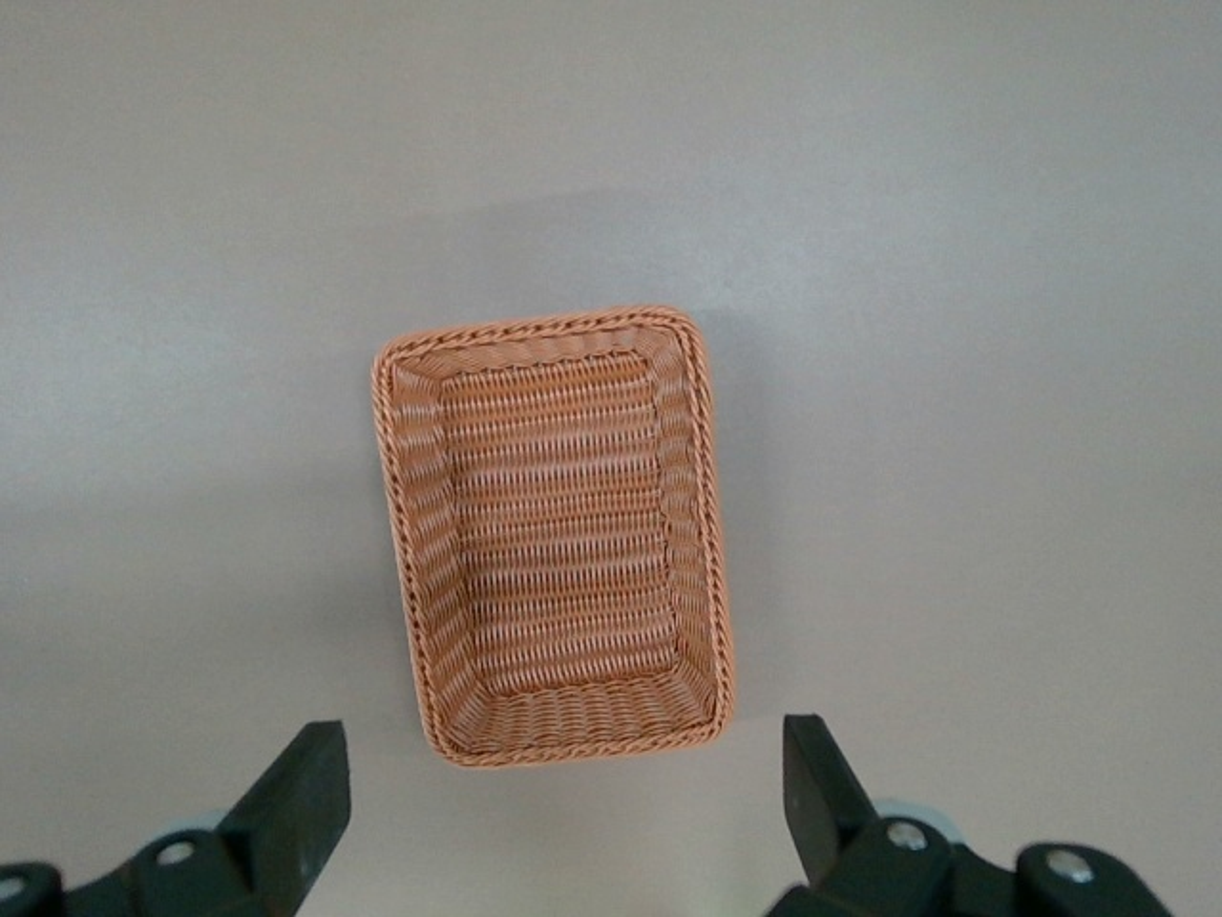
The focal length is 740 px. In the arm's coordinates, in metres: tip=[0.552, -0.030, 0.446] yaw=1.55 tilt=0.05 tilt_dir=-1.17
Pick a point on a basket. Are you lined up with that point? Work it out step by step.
Basket: pixel (545, 444)
Spot straight below the gripper: (619, 462)
Gap right in the picture ≈ -0.060 m
Gap up in the picture ≈ 0.016 m
Picture right, in the arm's axes = (cos(yaw), sin(yaw)) = (cos(1.55), sin(1.55)) = (0.021, 1.000)
Picture up, in the arm's axes = (-sin(yaw), cos(yaw)) = (-1.000, 0.021)
Move = gap right · picture right + gap up · picture up = -0.060 · (0.021, 1.000) + 0.016 · (-1.000, 0.021) = (-0.017, -0.060) m
Goal = tip + move = (0.552, -0.030) + (-0.017, -0.060) = (0.535, -0.090) m
Distance to move = √((-0.017)² + (-0.060)²) = 0.062 m
Lined up (within 0.02 m)? 0.062 ≥ 0.02, so no
